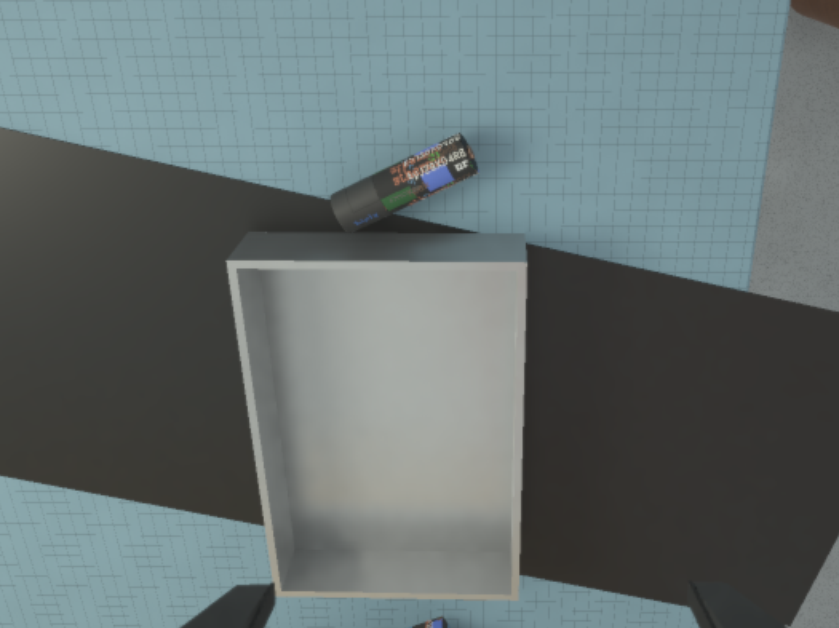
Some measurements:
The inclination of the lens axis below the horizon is 64 degrees.
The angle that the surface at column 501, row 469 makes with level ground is 0 degrees.
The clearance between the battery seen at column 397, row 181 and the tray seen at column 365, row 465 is 0.4cm.
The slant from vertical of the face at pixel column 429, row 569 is 0 degrees.
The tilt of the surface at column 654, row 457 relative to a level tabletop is 0 degrees.
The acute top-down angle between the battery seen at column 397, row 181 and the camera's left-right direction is 28 degrees.
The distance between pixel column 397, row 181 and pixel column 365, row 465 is 17.8cm.
